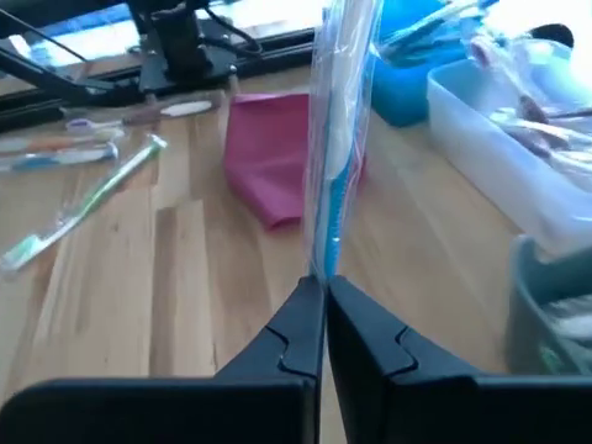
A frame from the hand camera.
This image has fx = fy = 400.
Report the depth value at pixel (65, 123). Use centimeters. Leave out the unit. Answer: 48.2
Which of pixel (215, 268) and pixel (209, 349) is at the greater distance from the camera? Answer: pixel (215, 268)
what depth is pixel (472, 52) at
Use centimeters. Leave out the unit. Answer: 33.0
